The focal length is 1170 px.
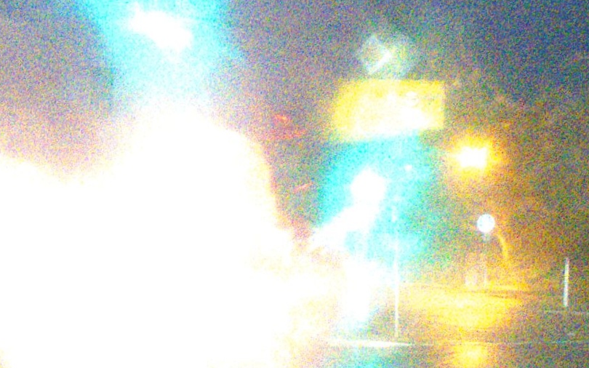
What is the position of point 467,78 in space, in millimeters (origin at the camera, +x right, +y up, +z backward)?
(3332, 1927, -23048)

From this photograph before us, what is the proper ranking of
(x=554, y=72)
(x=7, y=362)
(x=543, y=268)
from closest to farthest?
(x=7, y=362) < (x=554, y=72) < (x=543, y=268)

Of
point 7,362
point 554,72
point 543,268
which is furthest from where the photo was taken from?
point 543,268

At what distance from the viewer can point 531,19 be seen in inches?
899

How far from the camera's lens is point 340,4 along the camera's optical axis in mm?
23124

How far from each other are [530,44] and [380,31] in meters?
2.87

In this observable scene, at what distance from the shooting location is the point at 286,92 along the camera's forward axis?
23229 millimetres

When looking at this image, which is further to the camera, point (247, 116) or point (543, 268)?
point (543, 268)

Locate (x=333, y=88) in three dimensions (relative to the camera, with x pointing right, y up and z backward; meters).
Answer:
(0.75, 1.78, -23.14)

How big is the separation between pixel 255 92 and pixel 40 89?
40.4 feet

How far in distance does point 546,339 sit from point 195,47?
27.6ft

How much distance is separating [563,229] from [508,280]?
372 cm

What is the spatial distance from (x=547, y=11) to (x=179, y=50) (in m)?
7.06

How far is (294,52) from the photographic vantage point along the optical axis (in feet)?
76.0

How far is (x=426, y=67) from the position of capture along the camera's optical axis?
23155 millimetres

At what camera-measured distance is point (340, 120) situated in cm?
2312

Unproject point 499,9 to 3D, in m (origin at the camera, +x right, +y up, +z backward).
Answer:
(3.89, 3.17, -22.86)

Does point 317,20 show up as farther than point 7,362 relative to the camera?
Yes

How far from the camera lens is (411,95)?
2314 centimetres

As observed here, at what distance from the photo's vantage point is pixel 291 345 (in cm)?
1242

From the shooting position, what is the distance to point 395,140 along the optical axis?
23224 mm

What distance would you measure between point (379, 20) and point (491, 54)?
2242mm

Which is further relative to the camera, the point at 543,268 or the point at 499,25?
the point at 543,268
